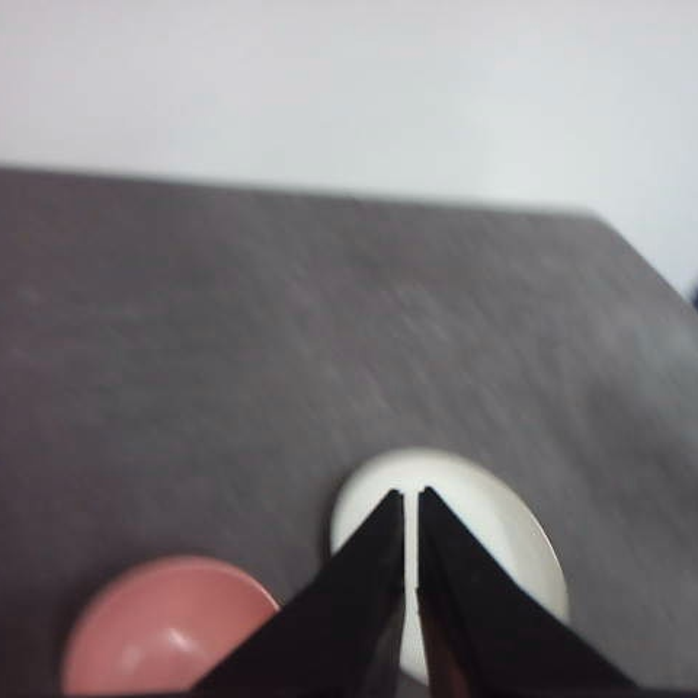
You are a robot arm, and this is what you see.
Distance from the fingertips to the bowl at (166,631): 36.7 cm.
